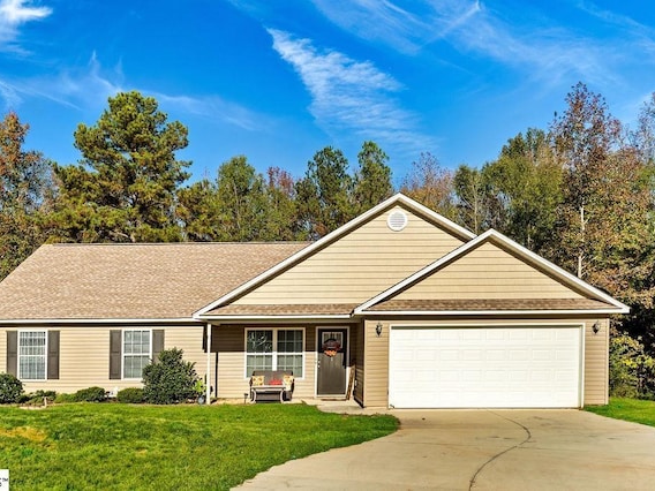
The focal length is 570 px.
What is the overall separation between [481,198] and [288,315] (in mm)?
28888

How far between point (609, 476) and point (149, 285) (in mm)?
14762

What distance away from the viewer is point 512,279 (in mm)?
15089

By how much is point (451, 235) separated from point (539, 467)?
9354 millimetres

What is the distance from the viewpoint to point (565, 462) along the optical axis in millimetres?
9031

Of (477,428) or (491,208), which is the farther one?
(491,208)

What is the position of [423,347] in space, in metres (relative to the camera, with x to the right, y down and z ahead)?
(2.45, 2.61, 14.66)

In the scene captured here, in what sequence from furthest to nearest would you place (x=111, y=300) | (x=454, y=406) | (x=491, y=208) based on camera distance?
(x=491, y=208) > (x=111, y=300) > (x=454, y=406)

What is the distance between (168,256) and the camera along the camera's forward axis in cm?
2126

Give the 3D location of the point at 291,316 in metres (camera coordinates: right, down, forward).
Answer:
(-1.00, 1.95, 15.64)

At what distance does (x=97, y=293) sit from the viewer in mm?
18326

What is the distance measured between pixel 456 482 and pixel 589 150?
20516 mm

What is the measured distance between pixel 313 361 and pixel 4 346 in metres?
9.48

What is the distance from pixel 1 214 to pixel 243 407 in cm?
2739

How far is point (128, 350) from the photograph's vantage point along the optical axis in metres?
17.2

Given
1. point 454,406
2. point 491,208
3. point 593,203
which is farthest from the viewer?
point 491,208

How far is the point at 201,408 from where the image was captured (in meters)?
14.9

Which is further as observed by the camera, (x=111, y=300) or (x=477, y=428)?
(x=111, y=300)

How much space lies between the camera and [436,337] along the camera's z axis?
1468cm

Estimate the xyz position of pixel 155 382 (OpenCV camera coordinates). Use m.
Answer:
(-4.87, 3.86, 16.01)

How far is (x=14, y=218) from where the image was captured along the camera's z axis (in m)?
34.4

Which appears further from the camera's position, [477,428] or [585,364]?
[585,364]

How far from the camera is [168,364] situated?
16.2 meters
